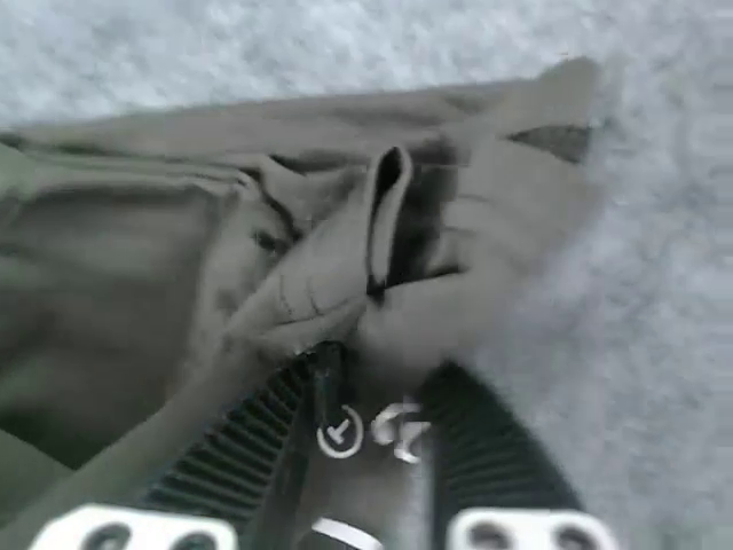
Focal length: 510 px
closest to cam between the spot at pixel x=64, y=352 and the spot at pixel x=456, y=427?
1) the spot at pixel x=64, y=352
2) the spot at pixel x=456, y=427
2)

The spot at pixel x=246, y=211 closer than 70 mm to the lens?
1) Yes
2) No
2)

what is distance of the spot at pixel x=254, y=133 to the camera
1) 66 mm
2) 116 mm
2)

